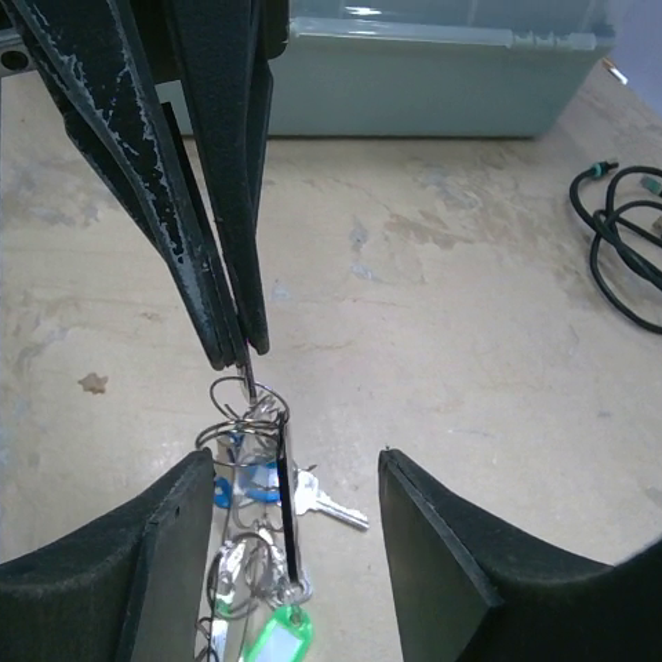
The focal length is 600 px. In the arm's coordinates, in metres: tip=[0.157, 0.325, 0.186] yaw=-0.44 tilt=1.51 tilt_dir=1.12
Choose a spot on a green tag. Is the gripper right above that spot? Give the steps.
Green tag: at (287, 633)
Where the gripper would land: (243, 625)
Error right in the image ≈ 0.020 m
Error up in the image ≈ -0.004 m
Image right, in the arm's axes = (cos(yaw), sin(yaw)) = (cos(-0.44), sin(-0.44)) = (0.905, -0.426)
Image up, in the arm's axes = (-sin(yaw), cos(yaw)) = (0.426, 0.905)
Move = error right × image right + error up × image up = 0.020 × (0.905, -0.426) + (-0.004) × (0.426, 0.905) = (0.016, -0.012) m
New position = tip + move = (0.157, 0.325) + (0.016, -0.012) = (0.173, 0.313) m
Length of the move = √(0.016² + (-0.012)²) = 0.02000 m
Lined up (within 0.02 m)? 0.02000 ≥ 0.02, so no
